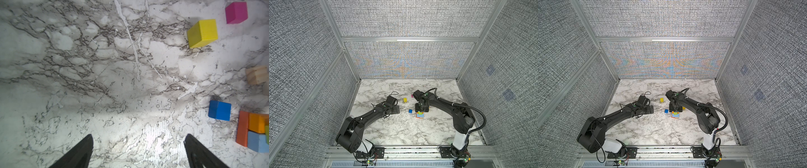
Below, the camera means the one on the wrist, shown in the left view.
Looking down the gripper's axis, the fingertips are behind the magenta cube seen at <236, 12> by 14.7 centimeters.
Seen from the wrist camera, the magenta cube seen at <236, 12> is offset from the fingertips by 18.2 centimeters to the right.
In the wrist view, the vertical jog that puts the tool tip in line with the magenta cube seen at <236, 12> is 12.4 centimeters up.
